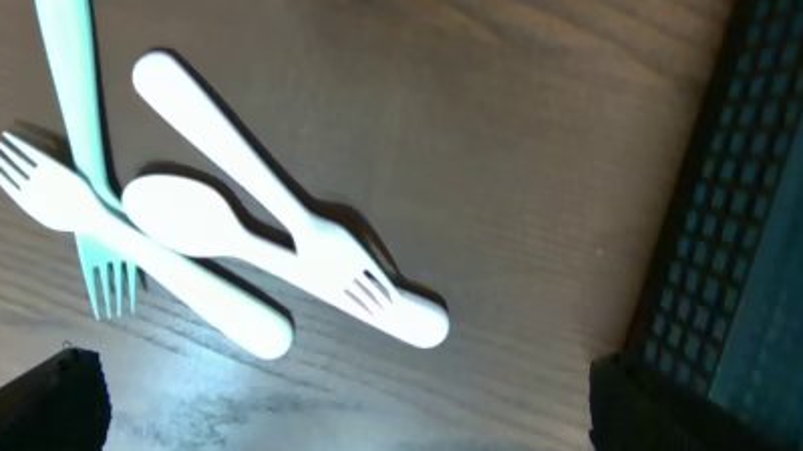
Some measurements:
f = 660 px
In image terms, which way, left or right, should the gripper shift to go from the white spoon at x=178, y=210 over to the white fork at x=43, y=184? left
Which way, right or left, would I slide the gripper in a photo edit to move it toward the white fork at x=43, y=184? left
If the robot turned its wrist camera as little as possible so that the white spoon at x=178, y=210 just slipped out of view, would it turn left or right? right
